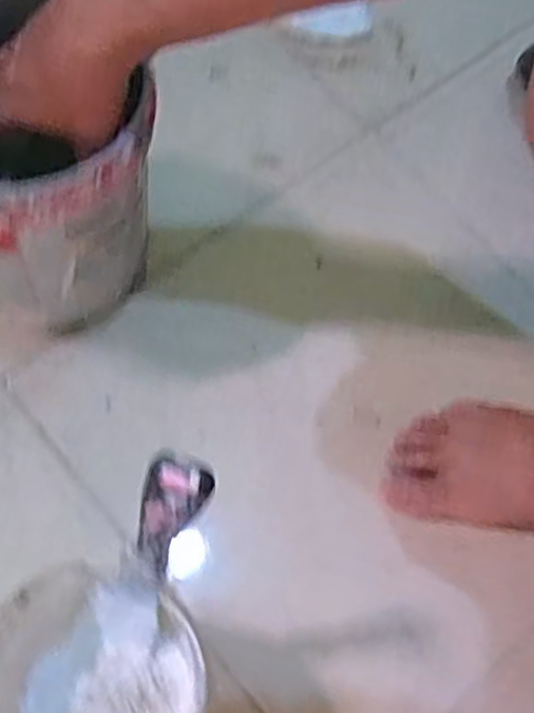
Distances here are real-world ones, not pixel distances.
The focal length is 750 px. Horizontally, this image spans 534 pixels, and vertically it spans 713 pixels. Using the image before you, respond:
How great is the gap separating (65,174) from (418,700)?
42.4cm

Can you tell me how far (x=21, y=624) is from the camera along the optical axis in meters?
0.394

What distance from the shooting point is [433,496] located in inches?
22.00

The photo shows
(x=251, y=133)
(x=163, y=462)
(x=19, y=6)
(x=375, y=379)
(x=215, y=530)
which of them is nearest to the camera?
(x=163, y=462)

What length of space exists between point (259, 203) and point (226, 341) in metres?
0.140

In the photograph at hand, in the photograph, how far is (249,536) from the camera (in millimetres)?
561

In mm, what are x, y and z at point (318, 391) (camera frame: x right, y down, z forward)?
(41, 29, 608)

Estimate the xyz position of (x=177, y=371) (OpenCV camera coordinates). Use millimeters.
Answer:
(-71, 12, 595)

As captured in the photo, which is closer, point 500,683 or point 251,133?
point 500,683

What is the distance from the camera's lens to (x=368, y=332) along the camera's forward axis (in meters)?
0.626

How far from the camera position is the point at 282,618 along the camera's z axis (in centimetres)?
53.7

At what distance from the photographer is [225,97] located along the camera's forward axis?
2.257 ft

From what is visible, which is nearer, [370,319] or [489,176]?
[370,319]

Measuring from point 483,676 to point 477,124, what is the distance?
484 millimetres

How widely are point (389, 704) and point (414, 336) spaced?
286mm

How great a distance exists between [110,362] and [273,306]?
14.2 cm

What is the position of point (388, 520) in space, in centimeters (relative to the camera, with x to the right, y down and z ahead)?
(9.4, 12.7, 57.7)

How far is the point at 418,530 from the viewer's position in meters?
0.575

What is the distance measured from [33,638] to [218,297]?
1.026 ft

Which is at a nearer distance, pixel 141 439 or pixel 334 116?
pixel 141 439

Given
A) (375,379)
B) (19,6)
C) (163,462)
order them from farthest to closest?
(375,379) → (19,6) → (163,462)

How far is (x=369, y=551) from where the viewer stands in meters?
0.566

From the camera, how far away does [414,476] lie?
56.5 centimetres
